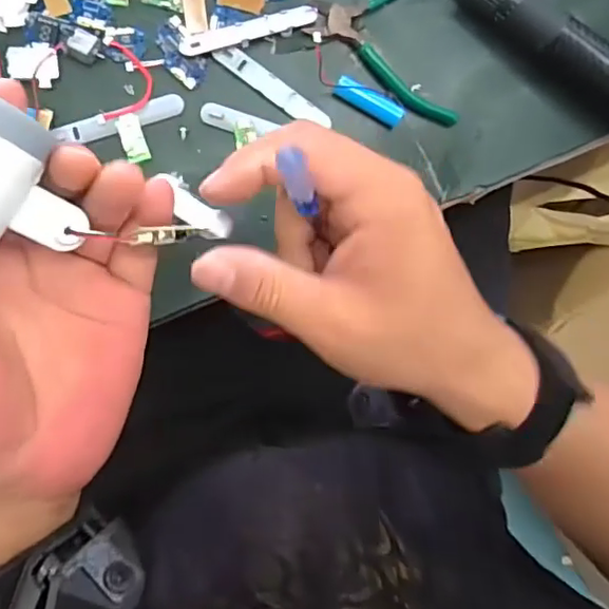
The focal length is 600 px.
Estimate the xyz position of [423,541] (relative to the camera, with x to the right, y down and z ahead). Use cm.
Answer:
(6.4, 12.4, 36.3)

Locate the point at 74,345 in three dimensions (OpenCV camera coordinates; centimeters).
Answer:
(-9.3, 1.5, 24.5)

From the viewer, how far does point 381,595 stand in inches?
12.36

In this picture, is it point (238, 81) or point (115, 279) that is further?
point (238, 81)

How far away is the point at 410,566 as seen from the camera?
341mm

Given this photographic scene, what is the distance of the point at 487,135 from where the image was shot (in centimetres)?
41.5

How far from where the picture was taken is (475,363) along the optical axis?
0.256 metres

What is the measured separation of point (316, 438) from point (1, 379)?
0.283 m

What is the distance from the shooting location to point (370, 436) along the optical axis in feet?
1.519

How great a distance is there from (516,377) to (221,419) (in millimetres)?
277

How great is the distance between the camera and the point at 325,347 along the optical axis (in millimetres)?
245

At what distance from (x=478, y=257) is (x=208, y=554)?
429mm

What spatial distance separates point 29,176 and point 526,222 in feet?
2.261

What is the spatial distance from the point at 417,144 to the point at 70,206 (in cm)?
25.9

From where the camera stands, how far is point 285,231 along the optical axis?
0.276 meters

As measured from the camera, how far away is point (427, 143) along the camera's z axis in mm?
409

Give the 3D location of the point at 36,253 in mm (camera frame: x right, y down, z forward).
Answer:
(-110, -22, 242)

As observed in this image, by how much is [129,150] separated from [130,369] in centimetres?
18.4

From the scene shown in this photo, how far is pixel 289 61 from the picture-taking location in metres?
0.393
